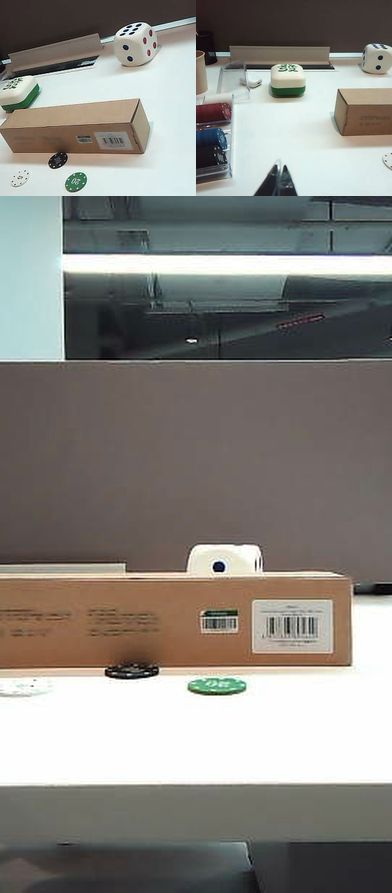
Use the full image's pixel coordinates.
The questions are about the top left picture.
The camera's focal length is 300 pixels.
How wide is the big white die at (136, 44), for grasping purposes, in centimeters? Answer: 11.0cm
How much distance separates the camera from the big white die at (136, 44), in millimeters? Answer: 692mm
